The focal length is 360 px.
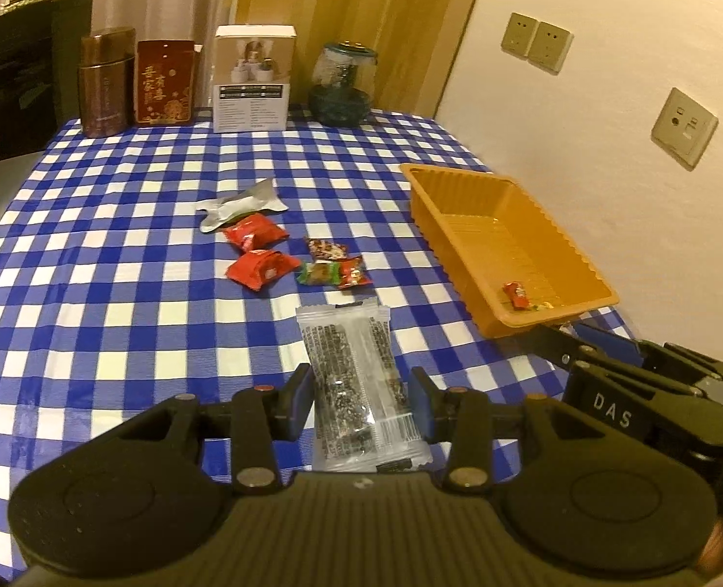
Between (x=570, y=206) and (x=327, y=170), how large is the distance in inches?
15.81

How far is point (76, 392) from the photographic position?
21.9 cm

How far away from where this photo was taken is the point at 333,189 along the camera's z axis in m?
0.497

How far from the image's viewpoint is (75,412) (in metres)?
0.208

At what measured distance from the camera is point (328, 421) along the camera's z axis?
13.9 cm

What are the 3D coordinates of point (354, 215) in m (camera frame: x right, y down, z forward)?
(-0.009, -0.101, 0.464)

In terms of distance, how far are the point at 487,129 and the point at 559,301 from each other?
427mm

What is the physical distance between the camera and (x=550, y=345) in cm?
18.6

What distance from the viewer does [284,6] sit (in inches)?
20.42

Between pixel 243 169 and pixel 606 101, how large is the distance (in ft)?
1.867

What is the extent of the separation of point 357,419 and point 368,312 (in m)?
0.054

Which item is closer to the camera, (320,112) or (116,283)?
(116,283)

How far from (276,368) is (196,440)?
0.719 ft

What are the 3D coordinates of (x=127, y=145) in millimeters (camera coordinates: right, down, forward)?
(-392, -245, 476)

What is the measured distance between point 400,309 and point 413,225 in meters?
0.157

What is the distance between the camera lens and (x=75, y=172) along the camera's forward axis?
1.313 ft

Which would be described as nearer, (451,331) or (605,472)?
(605,472)

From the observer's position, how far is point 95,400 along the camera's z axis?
0.222 metres

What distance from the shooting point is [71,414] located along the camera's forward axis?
20.5 cm

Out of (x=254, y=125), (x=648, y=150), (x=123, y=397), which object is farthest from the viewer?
(x=254, y=125)

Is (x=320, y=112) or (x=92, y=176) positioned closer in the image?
(x=92, y=176)

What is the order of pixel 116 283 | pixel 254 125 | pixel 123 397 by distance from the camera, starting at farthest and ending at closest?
pixel 254 125
pixel 116 283
pixel 123 397

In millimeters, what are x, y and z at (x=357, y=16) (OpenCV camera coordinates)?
(-8, -560, 579)
